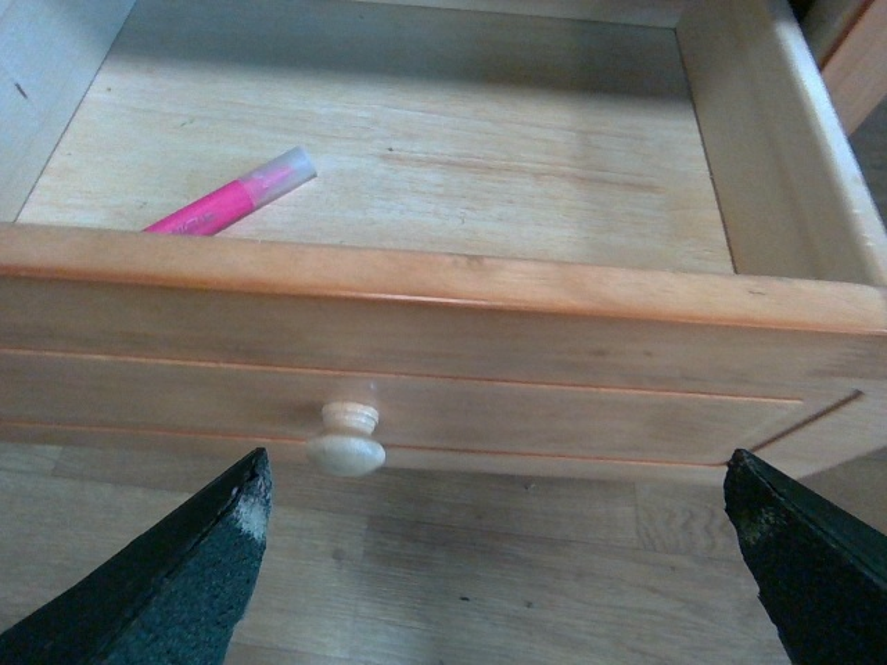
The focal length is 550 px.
If the two were slid sideways, each keeping its distance from the camera, until they overlapped in the picture, which of the pink marker near <229, 204> or the round knob near <343, 450> would be on top?
=> the round knob
Which side of the pink marker near <229, 204> do I put my fingers on to slide it closer to the gripper, left or right, in the camera view?
=> left
